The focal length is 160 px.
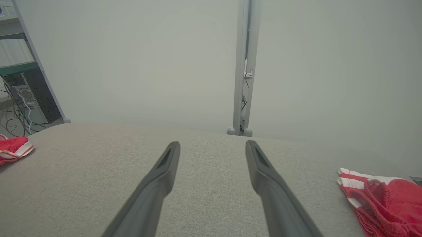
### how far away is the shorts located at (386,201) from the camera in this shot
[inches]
about 8.6 in

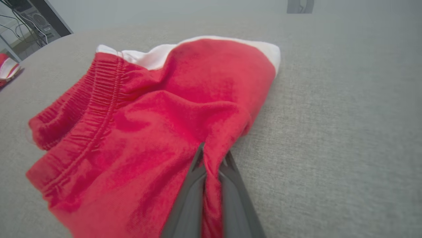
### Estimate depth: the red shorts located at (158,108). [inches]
about 5.2 in

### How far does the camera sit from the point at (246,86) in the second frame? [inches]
about 4.3 in

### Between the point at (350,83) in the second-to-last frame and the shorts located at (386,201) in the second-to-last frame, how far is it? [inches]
about 20.6 in

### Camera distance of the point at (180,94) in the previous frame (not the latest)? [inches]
about 29.3 in

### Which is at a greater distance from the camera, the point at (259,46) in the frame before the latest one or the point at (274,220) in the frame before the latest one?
the point at (259,46) in the frame before the latest one

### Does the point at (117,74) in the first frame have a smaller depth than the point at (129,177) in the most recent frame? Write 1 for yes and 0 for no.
0

